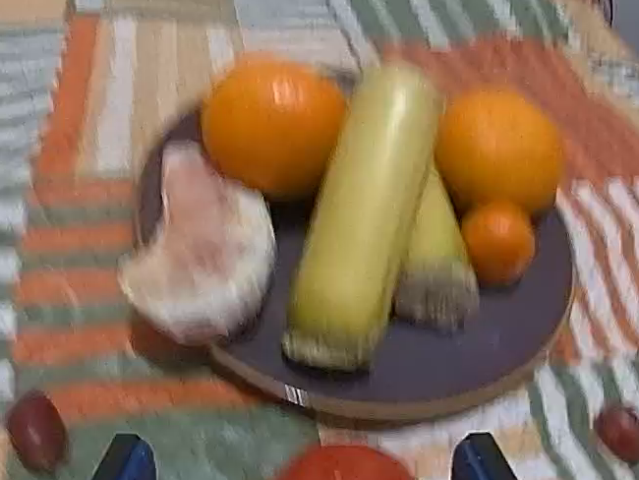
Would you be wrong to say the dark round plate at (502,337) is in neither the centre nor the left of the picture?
no
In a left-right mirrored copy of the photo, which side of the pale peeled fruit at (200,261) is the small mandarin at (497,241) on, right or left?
left
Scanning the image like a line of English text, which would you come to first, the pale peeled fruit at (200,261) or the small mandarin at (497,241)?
the pale peeled fruit
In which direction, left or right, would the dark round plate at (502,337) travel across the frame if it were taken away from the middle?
right
